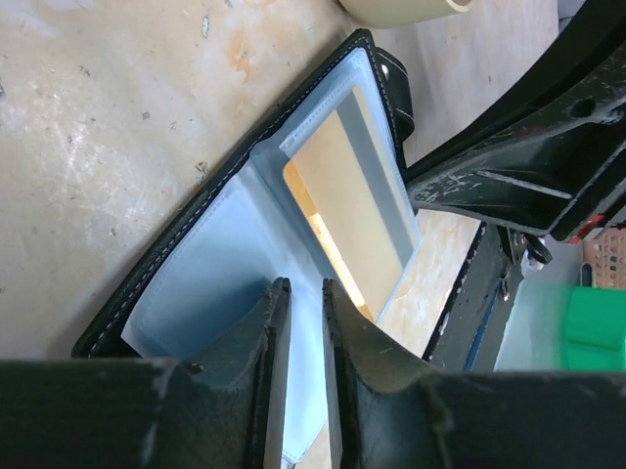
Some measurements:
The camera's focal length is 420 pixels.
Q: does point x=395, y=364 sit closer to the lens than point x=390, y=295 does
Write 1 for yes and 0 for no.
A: 1
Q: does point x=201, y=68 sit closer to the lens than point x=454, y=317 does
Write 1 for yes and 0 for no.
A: 1
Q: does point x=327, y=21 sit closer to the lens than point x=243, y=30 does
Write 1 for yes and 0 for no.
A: 0
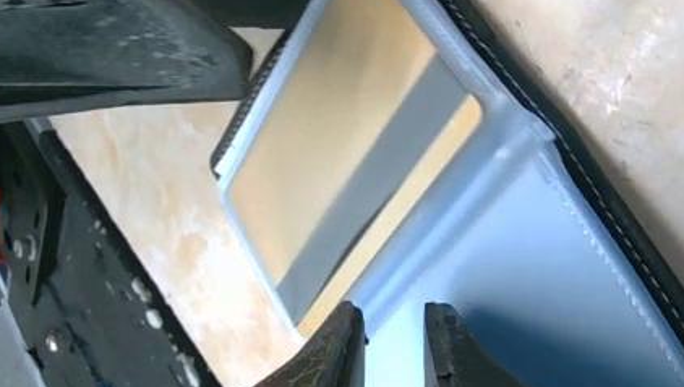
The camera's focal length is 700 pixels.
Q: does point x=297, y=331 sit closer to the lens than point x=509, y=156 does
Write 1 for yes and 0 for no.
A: 0
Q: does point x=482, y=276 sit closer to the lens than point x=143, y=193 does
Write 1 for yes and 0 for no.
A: 1
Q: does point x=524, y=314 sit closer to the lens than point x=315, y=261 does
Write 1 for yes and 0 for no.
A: 1
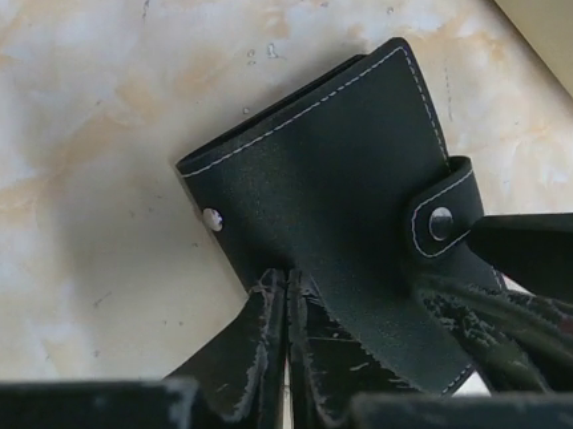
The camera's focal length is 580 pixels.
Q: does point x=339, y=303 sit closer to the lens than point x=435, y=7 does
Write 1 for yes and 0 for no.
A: 1
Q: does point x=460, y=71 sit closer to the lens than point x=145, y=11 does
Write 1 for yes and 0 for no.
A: 0
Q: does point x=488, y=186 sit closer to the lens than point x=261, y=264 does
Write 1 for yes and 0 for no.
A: 0
